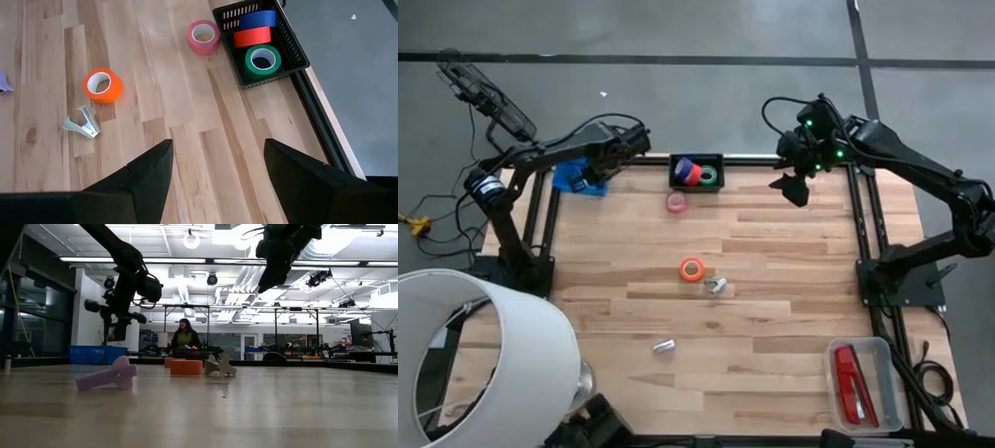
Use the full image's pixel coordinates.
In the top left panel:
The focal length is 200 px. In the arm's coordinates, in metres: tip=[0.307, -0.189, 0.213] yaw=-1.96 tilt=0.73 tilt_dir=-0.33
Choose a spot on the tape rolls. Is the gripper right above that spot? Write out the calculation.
Tape rolls: at (103, 85)
Where the gripper would land: (217, 175)
Error right in the picture: about -0.210 m
Error up in the picture: about 0.160 m
Picture right, in the arm's axes = (cos(yaw), sin(yaw)) = (cos(-1.96), sin(-1.96)) = (-0.379, -0.925)
Picture up, in the arm's axes = (-sin(yaw), cos(yaw)) = (0.925, -0.379)
Move = error right * picture right + error up * picture up = -0.210 * (-0.379, -0.925) + 0.160 * (0.925, -0.379) = (0.228, 0.134) m
New position = tip + move = (0.307, -0.189) + (0.228, 0.134) = (0.535, -0.055) m
Length of the move = sqrt(0.228^2 + 0.134^2) = 0.264 m
Lined up (within 0.02 m)? 0.264 >= 0.02, so no
